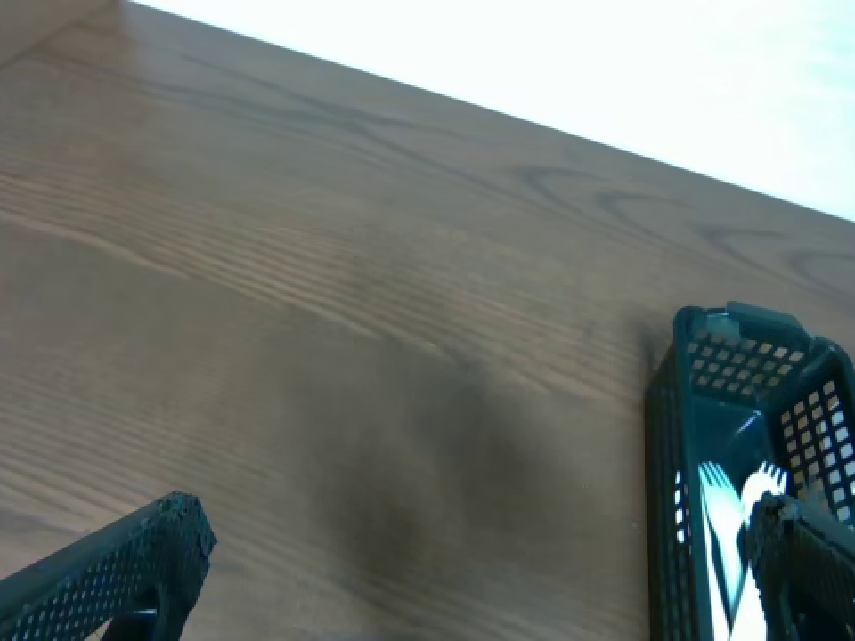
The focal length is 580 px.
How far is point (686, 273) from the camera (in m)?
0.548
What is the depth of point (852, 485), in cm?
36.1
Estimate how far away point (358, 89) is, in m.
0.634
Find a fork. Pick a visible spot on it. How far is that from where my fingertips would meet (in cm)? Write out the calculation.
Where the fingertips would meet: pixel (466, 526), depth ≈ 9.5 cm
Fork: pixel (724, 504), depth ≈ 39.7 cm
Forward = object depth - fingertip depth = 39.7 - 9.5 = 30.2 cm
Right of the fingertips ≈ 17.4 cm
Down from the fingertips ≈ 9.2 cm
Straight-line distance = sqrt(forward^2 + right^2 + down^2) = sqrt(30.2^2 + 17.4^2 + 9.2^2) = 36.0 cm
